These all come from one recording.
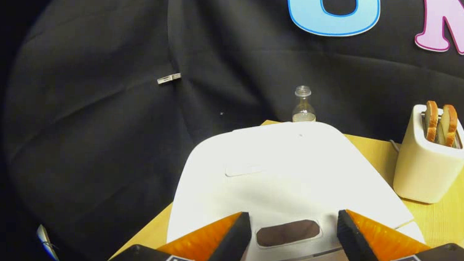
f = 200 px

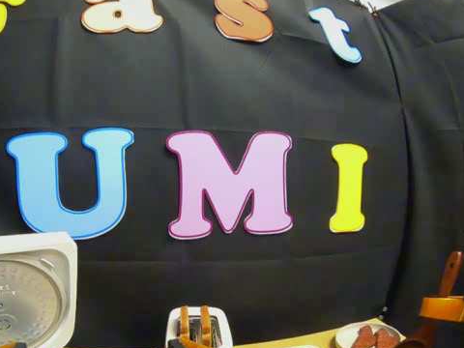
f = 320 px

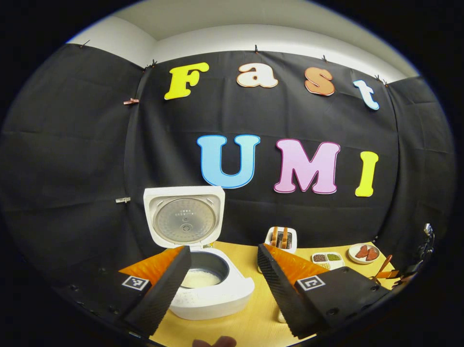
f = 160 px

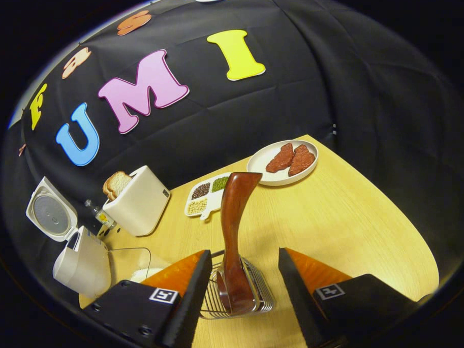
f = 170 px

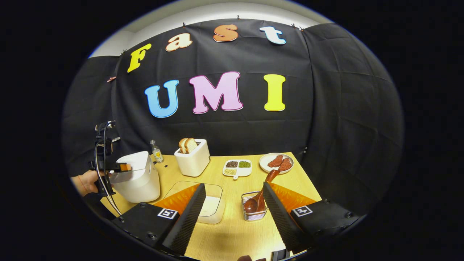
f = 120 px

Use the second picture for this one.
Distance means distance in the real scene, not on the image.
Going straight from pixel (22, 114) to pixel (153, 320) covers 0.73 metres.
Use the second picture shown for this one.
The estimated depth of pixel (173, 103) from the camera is 0.80 metres.
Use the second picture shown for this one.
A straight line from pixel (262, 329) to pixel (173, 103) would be 0.78 metres long.
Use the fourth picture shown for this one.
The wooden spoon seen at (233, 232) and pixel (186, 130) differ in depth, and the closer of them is the wooden spoon seen at (233, 232).
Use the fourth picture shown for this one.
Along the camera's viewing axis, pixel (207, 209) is 0.38 metres out.
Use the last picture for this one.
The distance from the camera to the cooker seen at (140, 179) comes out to 0.30 metres.
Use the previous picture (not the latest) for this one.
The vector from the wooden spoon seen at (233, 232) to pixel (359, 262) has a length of 0.19 metres.
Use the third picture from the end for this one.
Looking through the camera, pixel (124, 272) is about 0.07 metres away.
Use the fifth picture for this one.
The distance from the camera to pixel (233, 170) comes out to 0.60 metres.
